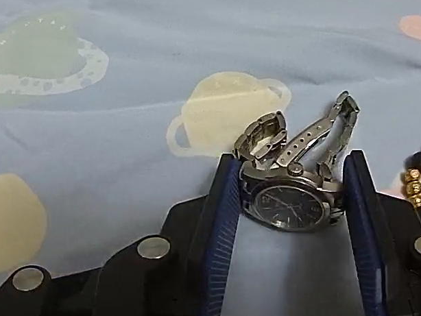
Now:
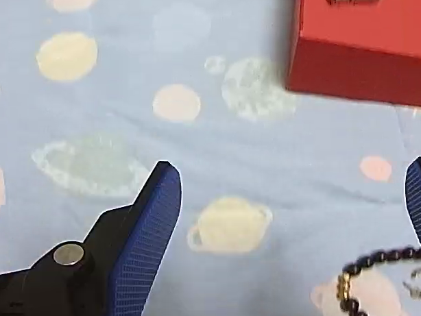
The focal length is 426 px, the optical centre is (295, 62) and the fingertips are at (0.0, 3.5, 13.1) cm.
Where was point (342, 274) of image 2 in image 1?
[407, 171]
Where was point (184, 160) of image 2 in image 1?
[158, 32]
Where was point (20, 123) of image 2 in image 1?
out of view
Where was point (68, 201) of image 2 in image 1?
out of view
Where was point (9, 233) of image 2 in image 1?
out of view
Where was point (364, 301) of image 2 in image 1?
out of view
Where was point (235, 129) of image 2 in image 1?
out of view
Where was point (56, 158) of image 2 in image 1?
out of view
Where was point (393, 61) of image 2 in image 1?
out of view
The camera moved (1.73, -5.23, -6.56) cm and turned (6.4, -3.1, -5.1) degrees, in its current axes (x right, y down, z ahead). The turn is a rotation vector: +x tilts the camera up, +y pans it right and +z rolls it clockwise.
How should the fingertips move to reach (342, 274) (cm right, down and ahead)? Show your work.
Match in image 1: (407, 171)
Lens distortion: significant, but it mostly cancels in the depth
Corrected for the turn = (407, 171) rotated by (-6.4, 3.1, 5.1) degrees = (424, 237)
Shift in x = 424 − 342 = 82 px
Pixels from centre = 424 − 295 = 129 px
Depth = (focal length × move right − pixels from centre × move ahead) ÷ shift = (426 × 1.73 − 129 × (-6.56)) ÷ 82 = (736.98 − (-846.24)) ÷ 82 = 1583.22 ÷ 82 = 19.3 cm
Right of the camera ≈ 2.4 cm
Down from the camera ≈ 10.6 cm
Offset = (right, down, depth) − fingertips = (2.4, 10.6, 19.3) − (0.0, 3.5, 13.1) = (2.4, 7.1, 6.2) cm
Between the fingers? no
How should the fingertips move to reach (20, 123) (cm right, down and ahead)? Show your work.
Match in image 1: out of view, so can't triangulate
Depth by eye ≈ 21.9 cm
Right of the camera ≈ -16.7 cm
Down from the camera ≈ 3.7 cm
Offset = (right, down, depth) − fingertips = (-16.7, 3.7, 21.9) − (0.0, 3.5, 13.1) = (-16.7, 0.2, 8.8) cm
Between the fingers? no
